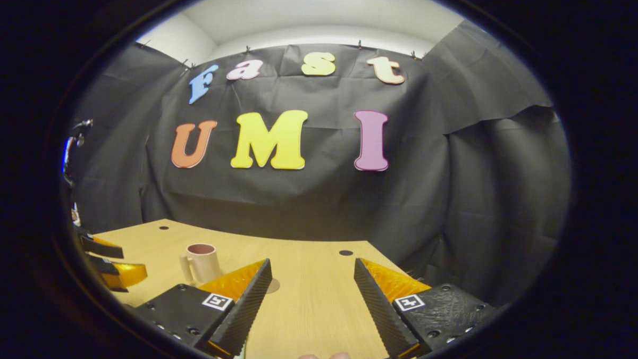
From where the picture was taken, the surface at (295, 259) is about 51 cm away.
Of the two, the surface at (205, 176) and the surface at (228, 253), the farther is the surface at (205, 176).
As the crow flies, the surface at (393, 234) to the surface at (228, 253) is 70 cm.
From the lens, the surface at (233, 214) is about 70 cm away.
